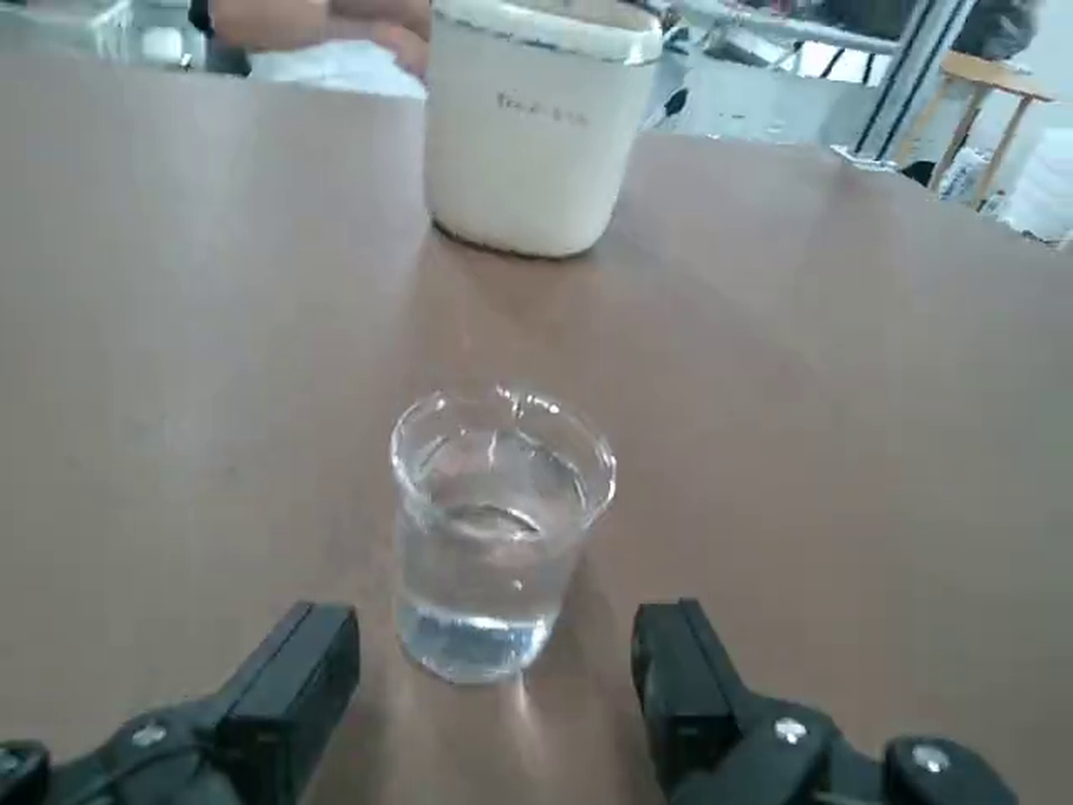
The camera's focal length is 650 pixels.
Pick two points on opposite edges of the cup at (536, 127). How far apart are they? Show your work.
Physical size ≈ 12.4 cm
Edge pixels: (427, 125), (638, 129)
Apparent size = √((638 - 427)² + (129 - 125)²) = 211 px
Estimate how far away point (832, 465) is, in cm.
31.0
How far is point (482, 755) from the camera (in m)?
0.178
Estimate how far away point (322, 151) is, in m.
0.490
